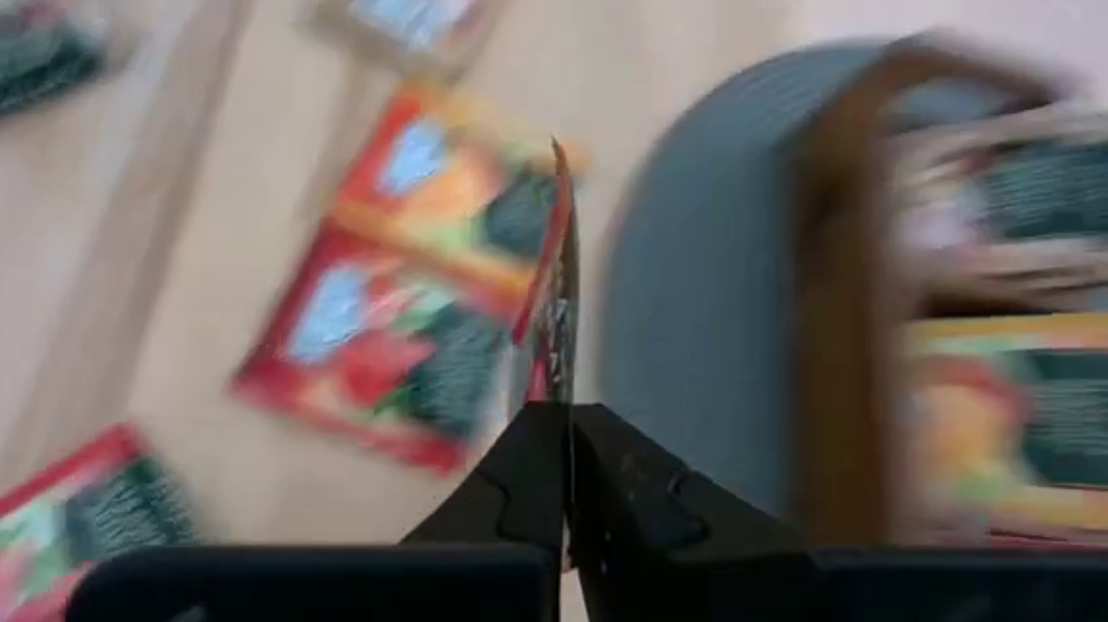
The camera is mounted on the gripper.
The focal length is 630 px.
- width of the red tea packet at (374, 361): 2.9 inches
